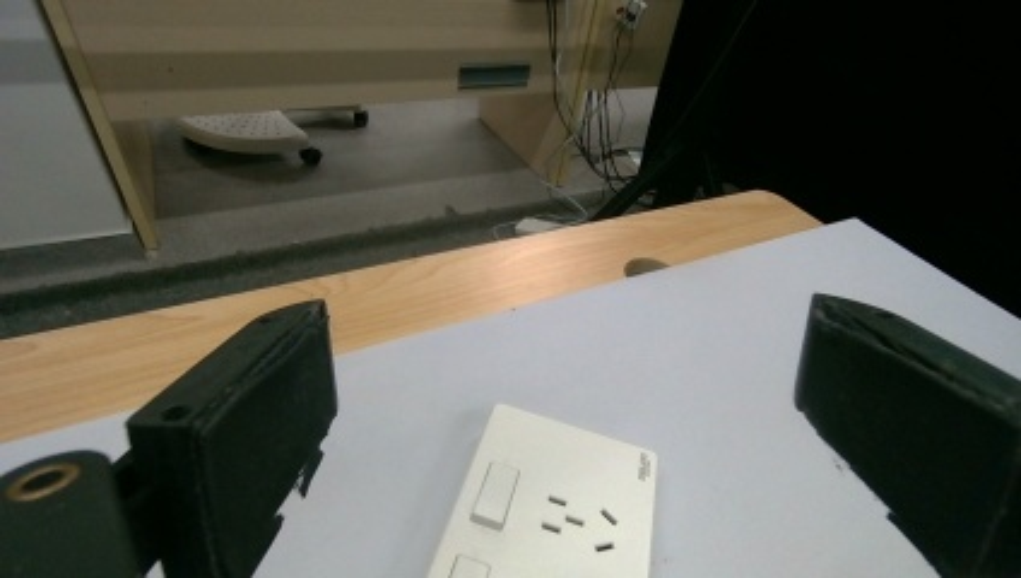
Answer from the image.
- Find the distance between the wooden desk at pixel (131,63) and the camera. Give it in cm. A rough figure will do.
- about 104 cm
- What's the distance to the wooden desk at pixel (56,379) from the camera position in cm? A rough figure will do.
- about 29 cm
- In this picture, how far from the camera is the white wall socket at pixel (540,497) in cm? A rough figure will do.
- about 23 cm
